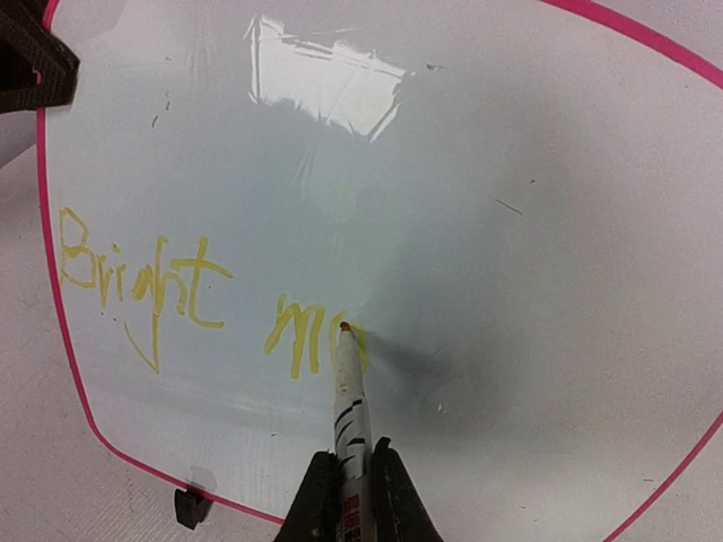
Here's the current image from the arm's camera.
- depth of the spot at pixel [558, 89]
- The camera is 3.7 inches from the spot at pixel [558, 89].
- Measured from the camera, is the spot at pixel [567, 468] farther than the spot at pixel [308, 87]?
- Yes
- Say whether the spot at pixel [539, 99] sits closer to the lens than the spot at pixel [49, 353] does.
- Yes
